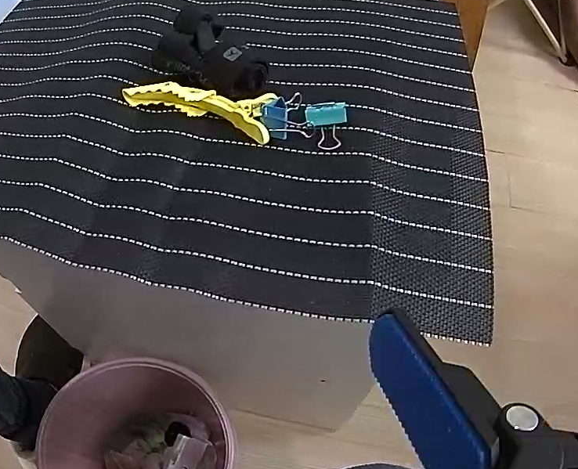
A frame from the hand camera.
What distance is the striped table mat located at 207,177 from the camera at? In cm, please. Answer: ~27cm
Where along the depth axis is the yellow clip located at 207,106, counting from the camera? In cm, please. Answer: ~30cm
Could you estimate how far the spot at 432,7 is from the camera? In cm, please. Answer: ~37cm
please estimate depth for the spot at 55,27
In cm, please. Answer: ~37cm
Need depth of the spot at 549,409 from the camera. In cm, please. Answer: ~66cm
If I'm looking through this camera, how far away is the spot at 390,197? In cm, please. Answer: ~26cm
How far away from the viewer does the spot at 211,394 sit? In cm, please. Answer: ~47cm
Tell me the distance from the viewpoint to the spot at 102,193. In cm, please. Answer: ~27cm
